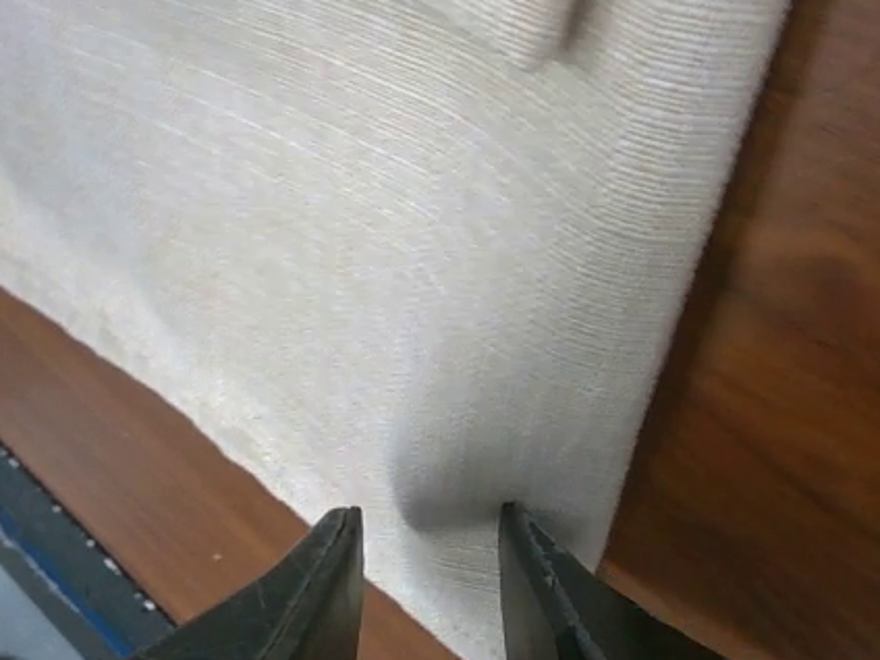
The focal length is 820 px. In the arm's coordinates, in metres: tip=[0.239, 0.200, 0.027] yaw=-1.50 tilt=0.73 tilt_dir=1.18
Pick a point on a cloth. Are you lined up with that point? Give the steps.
Cloth: pixel (389, 252)
Where the gripper would land if lowered straight down: (466, 494)
Offset right in the image ≈ -0.020 m
Offset up in the image ≈ 0.044 m
Image right, in the arm's axes = (cos(yaw), sin(yaw)) = (cos(-1.50), sin(-1.50)) = (0.071, -0.997)
Image up, in the arm's axes = (-sin(yaw), cos(yaw)) = (0.997, 0.071)
Move = offset right * image right + offset up * image up = -0.020 * (0.071, -0.997) + 0.044 * (0.997, 0.071) = (0.042, 0.023) m
Goal = tip + move = (0.239, 0.200) + (0.042, 0.023) = (0.281, 0.223) m
Length of the move = sqrt(0.042^2 + 0.023^2) = 0.048 m
Lined up (within 0.02 m)? 0.048 >= 0.02, so no
